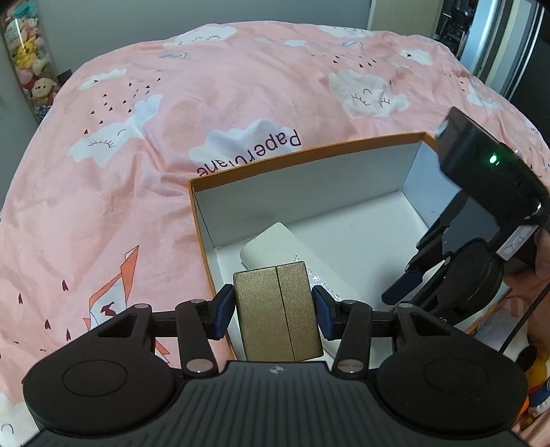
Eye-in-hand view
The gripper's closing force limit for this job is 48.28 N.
Is the orange-rimmed white box at 309,155 set back farther from the camera than the pink bedspread at 172,120? no
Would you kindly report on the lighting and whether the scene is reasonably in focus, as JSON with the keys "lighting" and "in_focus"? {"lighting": "bright", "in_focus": true}
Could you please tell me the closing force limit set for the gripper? The gripper's closing force limit is 48.28 N.
Farther one, point 238,90 or point 226,273? Use a full sentence. Looking at point 238,90 and point 226,273, the one further back is point 238,90.
Of the two, the small gold box at 278,309 and the point at 272,248, which one is farther back? Use a full sentence. As for the small gold box at 278,309 and the point at 272,248, the farther away is the point at 272,248.
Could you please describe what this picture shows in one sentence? A black gripper holds a gold-coloured rectangular object above an open box with a white interior and an orange-brown rim, on pink patterned fabric, with another black device at the right.
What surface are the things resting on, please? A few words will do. Pink patterned bedding
Which one is deeper in the image, point 91,161 or point 304,308? Use a full sentence. Between point 304,308 and point 91,161, the one lying at greater depth is point 91,161.
